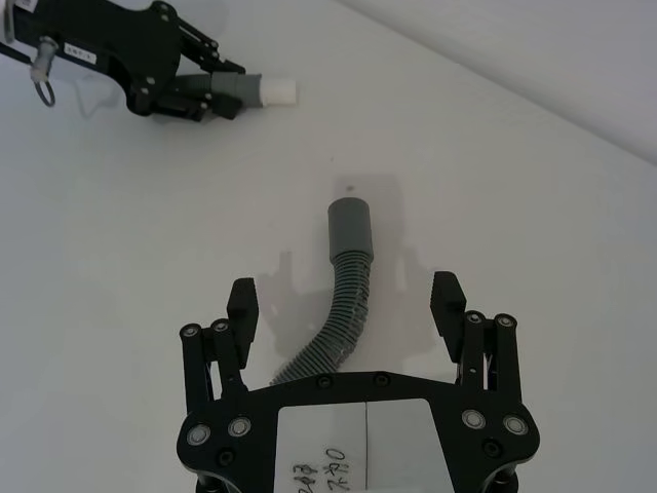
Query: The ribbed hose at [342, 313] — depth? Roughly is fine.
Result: around 21cm
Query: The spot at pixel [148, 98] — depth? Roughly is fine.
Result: around 27cm
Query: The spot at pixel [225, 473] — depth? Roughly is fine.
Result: around 10cm
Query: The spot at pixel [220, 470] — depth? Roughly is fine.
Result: around 10cm
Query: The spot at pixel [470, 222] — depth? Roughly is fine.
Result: around 26cm
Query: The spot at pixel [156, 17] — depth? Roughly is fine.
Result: around 26cm
